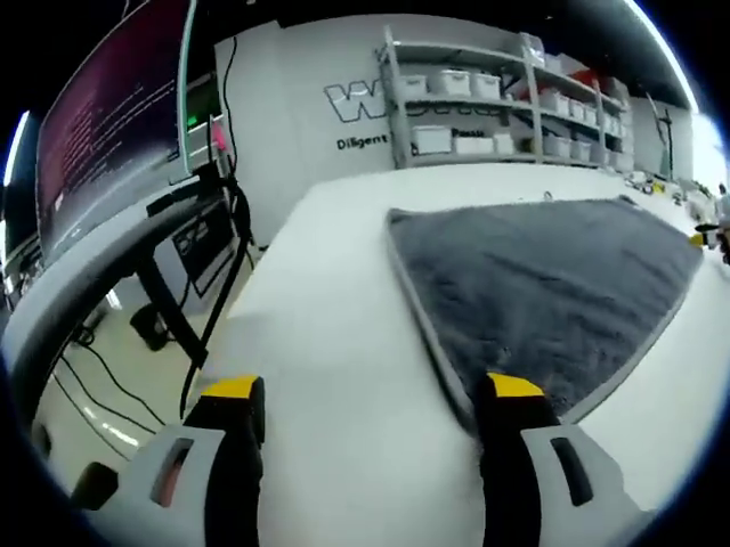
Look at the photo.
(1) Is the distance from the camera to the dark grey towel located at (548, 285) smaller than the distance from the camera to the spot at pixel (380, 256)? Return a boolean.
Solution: true
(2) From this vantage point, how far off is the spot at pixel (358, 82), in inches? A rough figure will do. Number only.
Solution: 76
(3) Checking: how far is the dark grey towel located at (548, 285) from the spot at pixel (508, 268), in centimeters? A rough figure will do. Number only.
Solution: 4
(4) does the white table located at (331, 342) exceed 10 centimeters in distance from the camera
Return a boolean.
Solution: true
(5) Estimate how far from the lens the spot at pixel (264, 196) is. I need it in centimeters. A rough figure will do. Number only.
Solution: 223
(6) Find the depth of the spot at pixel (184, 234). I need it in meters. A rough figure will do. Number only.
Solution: 1.41
